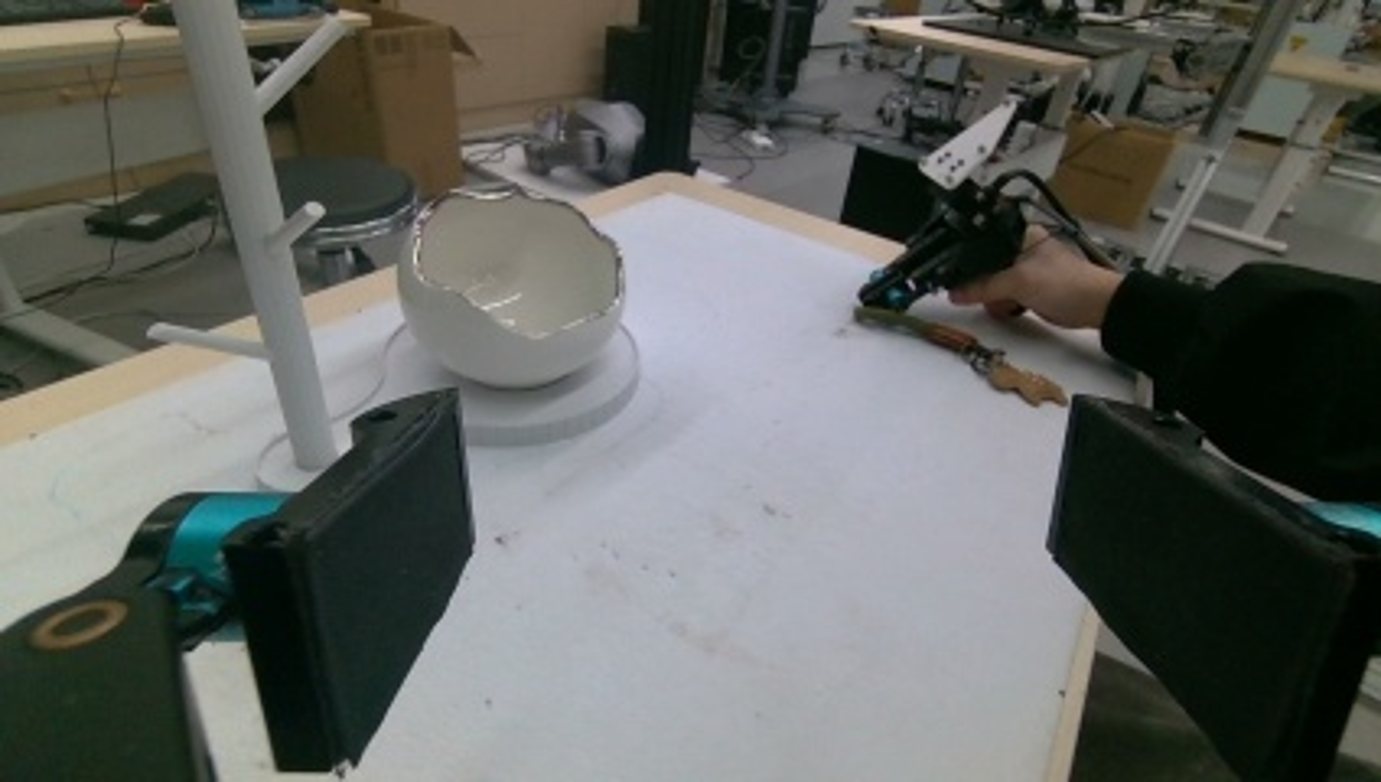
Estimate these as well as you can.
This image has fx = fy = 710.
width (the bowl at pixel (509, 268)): 132 millimetres
